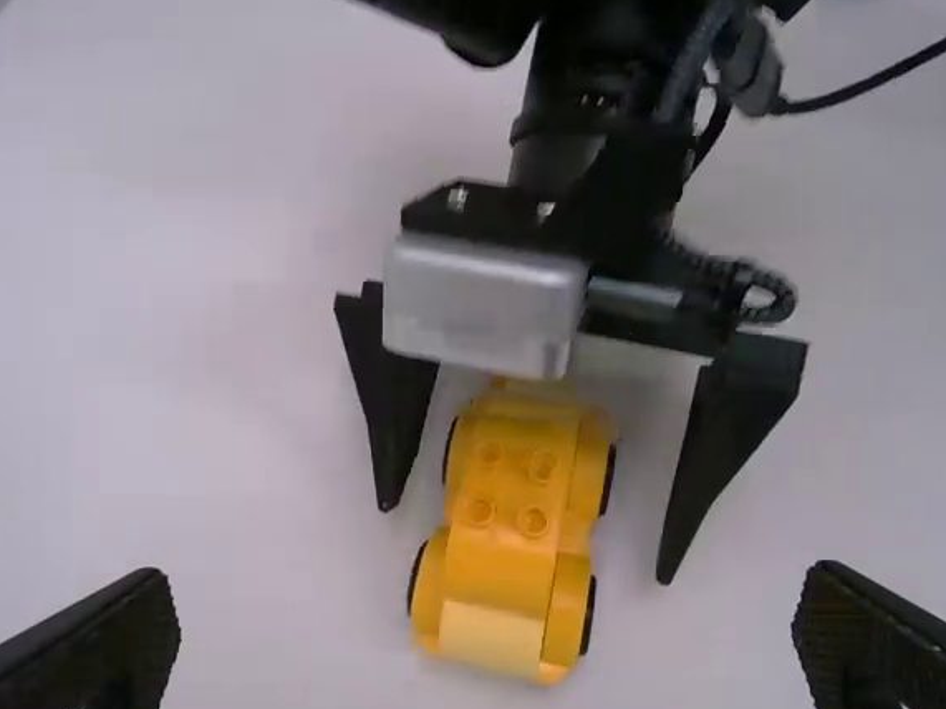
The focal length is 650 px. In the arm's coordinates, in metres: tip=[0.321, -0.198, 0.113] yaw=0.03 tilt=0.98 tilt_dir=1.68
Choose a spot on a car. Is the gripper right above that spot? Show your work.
Car: pixel (501, 544)
Going straight down, the gripper lands at: (534, 672)
Gap right in the picture: about -0.008 m
Gap up in the picture: about 0.034 m
Picture right, in the arm's axes = (cos(yaw), sin(yaw)) = (cos(0.03), sin(0.03)) = (1.000, 0.030)
Picture up, in the arm's axes = (-sin(yaw), cos(yaw)) = (-0.030, 1.000)
Move = gap right * picture right + gap up * picture up = -0.008 * (1.000, 0.030) + 0.034 * (-0.030, 1.000) = (-0.009, 0.034) m
Goal = tip + move = (0.321, -0.198) + (-0.009, 0.034) = (0.312, -0.164) m
Distance to move = sqrt((-0.009)^2 + 0.034^2) = 0.035 m
Lined up (within 0.02 m)? 0.035 >= 0.02, so no
